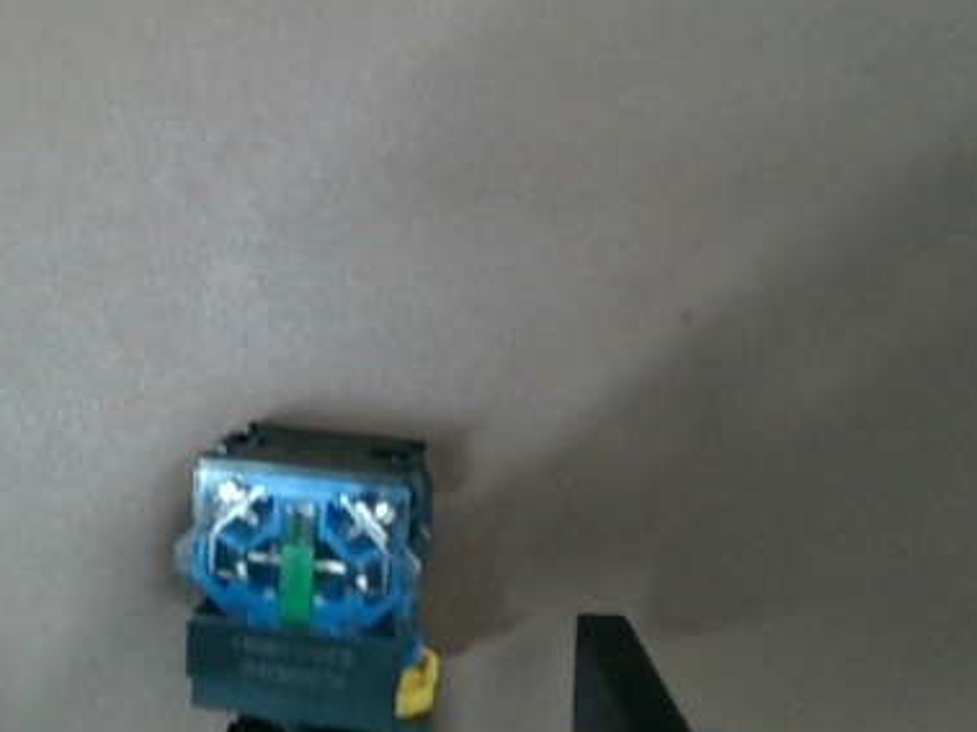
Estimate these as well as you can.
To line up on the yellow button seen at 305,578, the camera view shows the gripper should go up.
